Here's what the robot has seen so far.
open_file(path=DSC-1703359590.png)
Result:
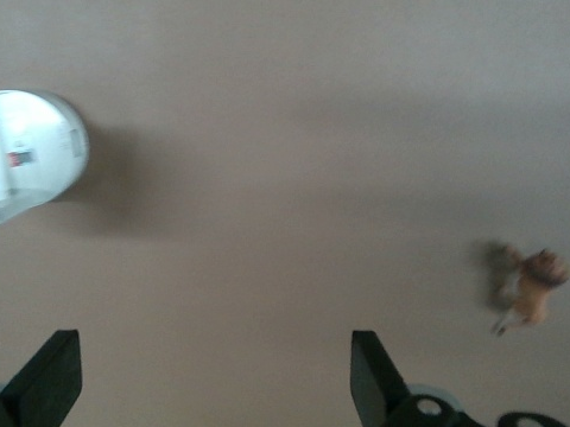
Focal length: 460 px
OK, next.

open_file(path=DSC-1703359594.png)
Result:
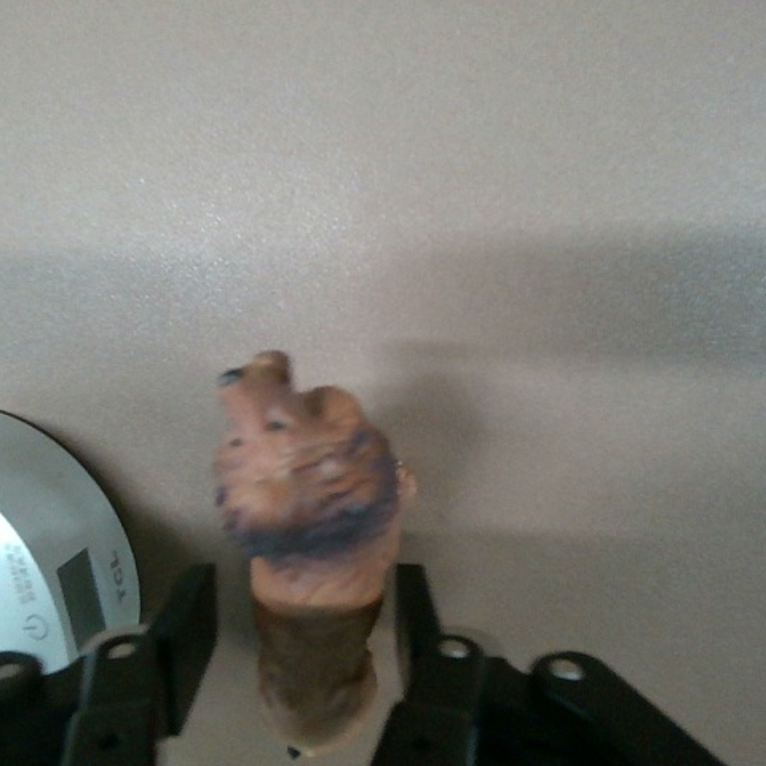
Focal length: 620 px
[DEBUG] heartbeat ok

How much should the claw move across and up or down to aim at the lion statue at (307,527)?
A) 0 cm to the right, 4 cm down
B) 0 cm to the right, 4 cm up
B
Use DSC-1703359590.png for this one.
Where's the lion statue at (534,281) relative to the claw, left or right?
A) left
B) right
B
